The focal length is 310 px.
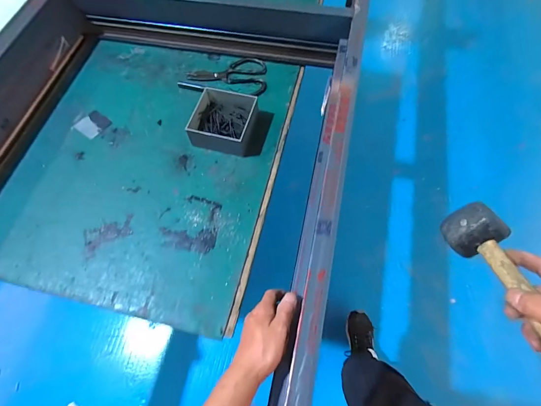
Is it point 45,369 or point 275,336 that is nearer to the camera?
point 275,336

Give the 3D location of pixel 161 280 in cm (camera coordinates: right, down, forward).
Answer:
(-19.7, 14.0, 55.9)

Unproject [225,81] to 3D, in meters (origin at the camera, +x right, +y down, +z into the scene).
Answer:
(-0.111, -0.296, 0.754)

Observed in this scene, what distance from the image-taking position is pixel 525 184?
54.38 inches

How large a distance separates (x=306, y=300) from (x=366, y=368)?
768 mm

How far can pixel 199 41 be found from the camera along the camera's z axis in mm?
811

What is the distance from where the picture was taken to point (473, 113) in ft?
5.342

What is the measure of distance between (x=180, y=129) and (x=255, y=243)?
1.059 feet

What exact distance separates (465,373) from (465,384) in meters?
0.035

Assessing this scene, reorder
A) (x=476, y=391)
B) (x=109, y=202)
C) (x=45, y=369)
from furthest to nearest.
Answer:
(x=45, y=369), (x=476, y=391), (x=109, y=202)

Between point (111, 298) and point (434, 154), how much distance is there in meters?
1.495

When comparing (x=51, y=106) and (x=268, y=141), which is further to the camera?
(x=51, y=106)

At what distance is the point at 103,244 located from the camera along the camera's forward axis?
59.5cm

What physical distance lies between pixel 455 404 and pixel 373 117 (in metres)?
1.240

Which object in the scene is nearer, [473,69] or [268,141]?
[268,141]

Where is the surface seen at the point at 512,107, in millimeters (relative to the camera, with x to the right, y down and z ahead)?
(1199, -475, 1532)

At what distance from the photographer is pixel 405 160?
151.3 cm

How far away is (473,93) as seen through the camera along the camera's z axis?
1.620 metres

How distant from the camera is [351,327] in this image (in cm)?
112.7

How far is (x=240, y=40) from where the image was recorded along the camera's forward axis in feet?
2.612

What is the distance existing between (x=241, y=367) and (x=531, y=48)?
6.902 feet

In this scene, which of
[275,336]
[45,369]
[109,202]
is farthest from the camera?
[45,369]

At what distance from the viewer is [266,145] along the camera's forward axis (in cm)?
67.1
